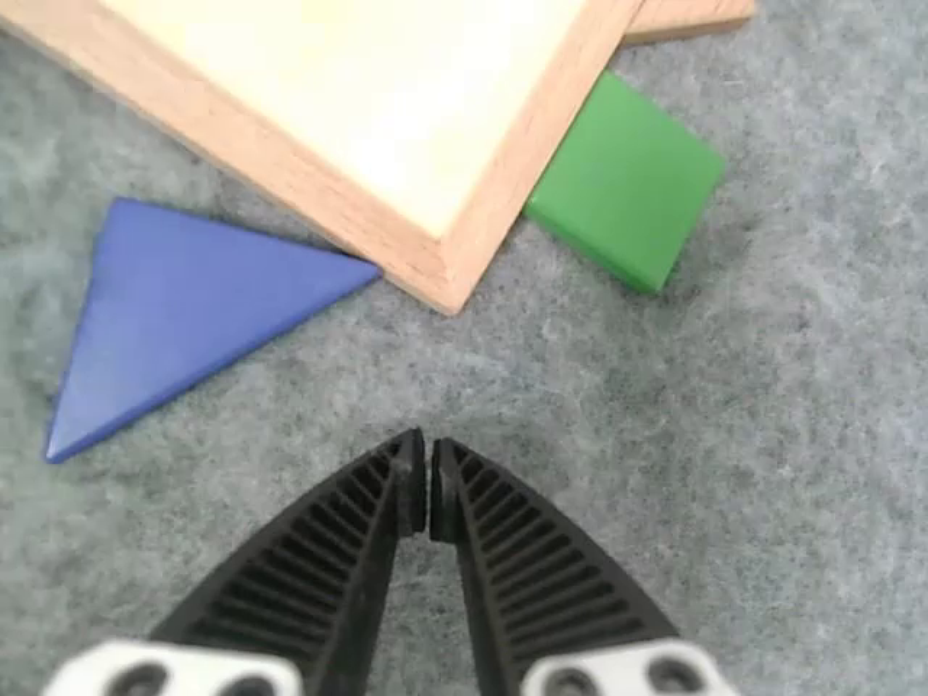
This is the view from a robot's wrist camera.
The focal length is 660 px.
If I'm looking through this camera, how far away is the tray at (x=289, y=174)?
Options: 22.9 cm | 12.5 cm
=> 12.5 cm
Which object, the dark blue triangle at (x=189, y=312) or the green square at (x=624, y=180), has more distance to the camera?
Options: the dark blue triangle | the green square
=> the green square
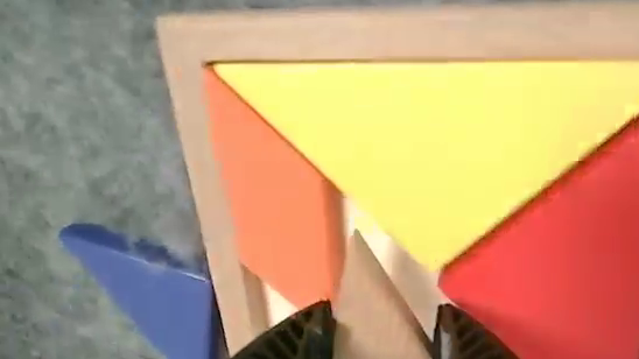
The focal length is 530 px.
If I'm looking through this camera, how far away is the square wooden tray at (x=407, y=32)?
Options: 7.1 cm | 11.0 cm
=> 11.0 cm
Which object, the grey table at (x=70, y=96) or the yellow triangle at (x=455, y=142), has more distance to the camera?
Options: the grey table | the yellow triangle
=> the grey table
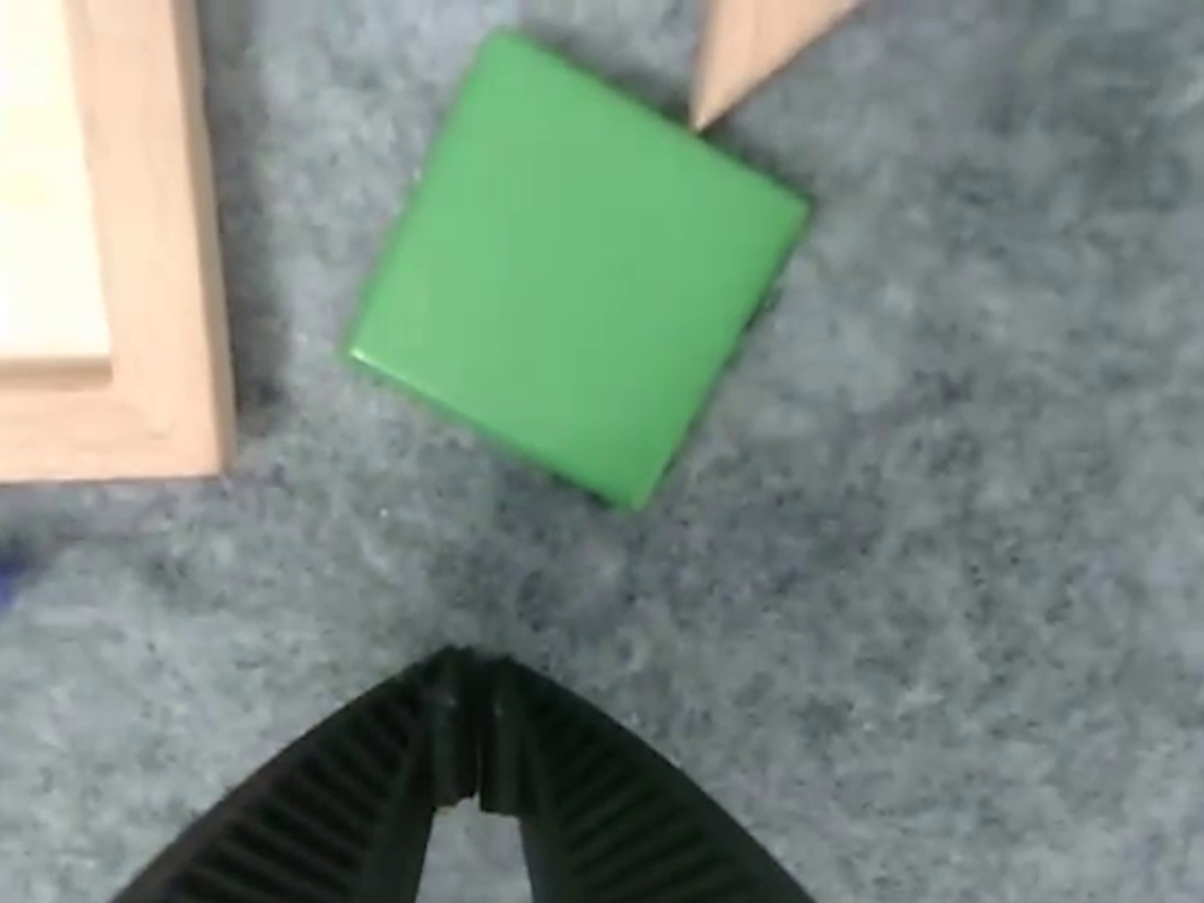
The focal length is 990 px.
If I'm looking through this camera, how far away is the green square at (x=573, y=260)?
Options: 5.1 cm | 9.6 cm | 18.0 cm | 34.0 cm
=> 9.6 cm
